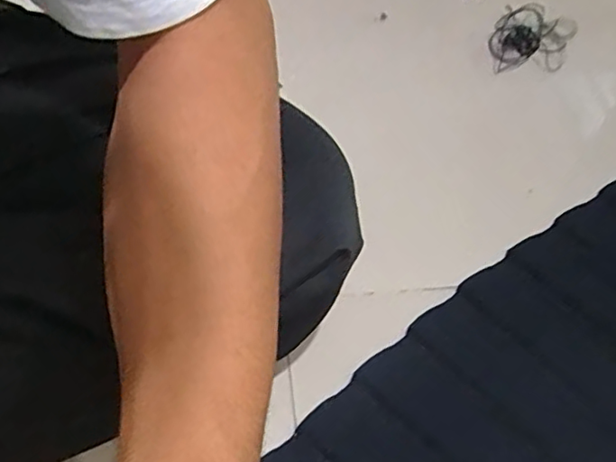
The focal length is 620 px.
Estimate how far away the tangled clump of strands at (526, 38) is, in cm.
52.1
